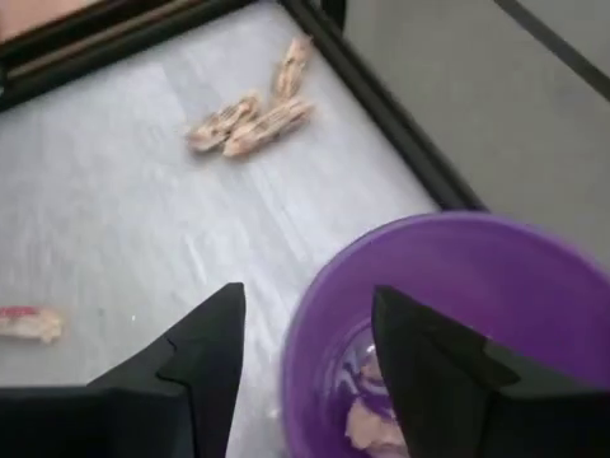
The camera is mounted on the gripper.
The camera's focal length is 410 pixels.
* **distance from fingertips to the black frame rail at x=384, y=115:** 26.6 centimetres.
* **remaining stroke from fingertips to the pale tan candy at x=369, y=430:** 9.8 centimetres.
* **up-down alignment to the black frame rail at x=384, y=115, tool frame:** 2.6 centimetres up.
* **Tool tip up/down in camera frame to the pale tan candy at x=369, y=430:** Down.
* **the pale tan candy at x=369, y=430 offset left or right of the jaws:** 4.8 centimetres to the right.
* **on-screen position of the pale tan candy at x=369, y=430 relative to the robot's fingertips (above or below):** Below.
